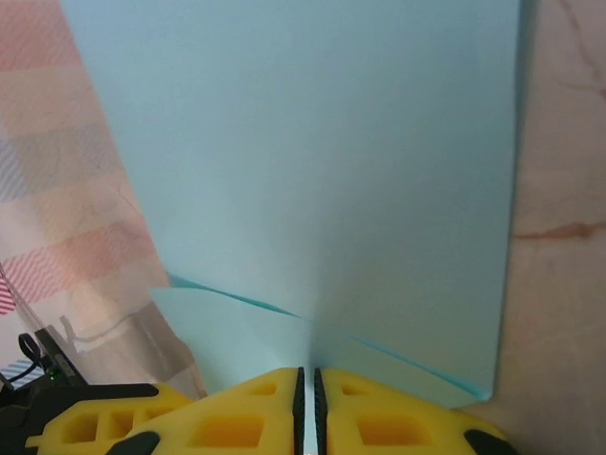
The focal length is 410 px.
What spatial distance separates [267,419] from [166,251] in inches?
3.16

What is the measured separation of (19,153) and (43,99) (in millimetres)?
91

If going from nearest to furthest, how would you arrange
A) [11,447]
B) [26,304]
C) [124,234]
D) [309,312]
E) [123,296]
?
[309,312], [11,447], [124,234], [123,296], [26,304]

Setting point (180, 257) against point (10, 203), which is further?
point (10, 203)

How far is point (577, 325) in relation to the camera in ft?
0.163

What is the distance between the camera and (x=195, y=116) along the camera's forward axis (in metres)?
0.092

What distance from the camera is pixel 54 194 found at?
21.2 cm

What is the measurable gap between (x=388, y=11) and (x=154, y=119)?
0.073 m

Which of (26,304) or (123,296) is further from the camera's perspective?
(26,304)

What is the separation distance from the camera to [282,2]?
64 mm

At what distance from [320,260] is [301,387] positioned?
2.7cm

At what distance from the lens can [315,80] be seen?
2.57 inches

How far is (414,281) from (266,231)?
0.036 m

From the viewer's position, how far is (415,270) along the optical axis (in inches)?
2.52

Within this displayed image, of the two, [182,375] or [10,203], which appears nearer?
[182,375]

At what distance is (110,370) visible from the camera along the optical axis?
272mm

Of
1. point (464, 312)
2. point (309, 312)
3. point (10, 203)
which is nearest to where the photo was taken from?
point (464, 312)

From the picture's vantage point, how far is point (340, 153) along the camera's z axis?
67 mm

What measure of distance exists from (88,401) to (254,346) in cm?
7.1

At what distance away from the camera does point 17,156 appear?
0.247 metres

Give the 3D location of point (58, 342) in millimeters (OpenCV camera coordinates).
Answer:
(-258, 121, 426)

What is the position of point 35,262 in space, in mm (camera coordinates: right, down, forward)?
(-226, 30, 342)

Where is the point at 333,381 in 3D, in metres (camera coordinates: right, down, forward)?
(0.006, 0.030, 0.080)
